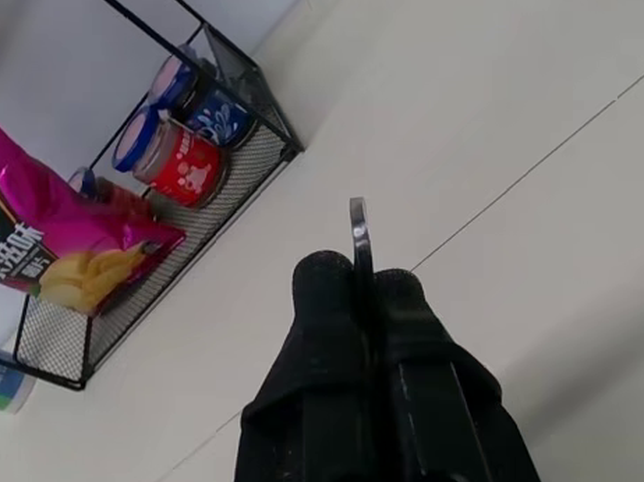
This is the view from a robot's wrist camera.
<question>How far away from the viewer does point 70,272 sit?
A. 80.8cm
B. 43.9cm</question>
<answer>B</answer>
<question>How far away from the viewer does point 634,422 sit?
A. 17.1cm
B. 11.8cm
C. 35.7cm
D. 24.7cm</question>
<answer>A</answer>
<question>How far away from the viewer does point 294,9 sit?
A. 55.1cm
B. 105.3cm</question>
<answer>A</answer>
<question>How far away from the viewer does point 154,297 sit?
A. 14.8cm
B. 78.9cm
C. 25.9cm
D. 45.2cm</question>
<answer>D</answer>
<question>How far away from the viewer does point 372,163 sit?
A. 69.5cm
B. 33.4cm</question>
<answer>B</answer>
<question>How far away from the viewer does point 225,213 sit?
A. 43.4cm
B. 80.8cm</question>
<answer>A</answer>
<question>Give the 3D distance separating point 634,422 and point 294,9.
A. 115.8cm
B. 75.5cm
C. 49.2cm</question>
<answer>C</answer>
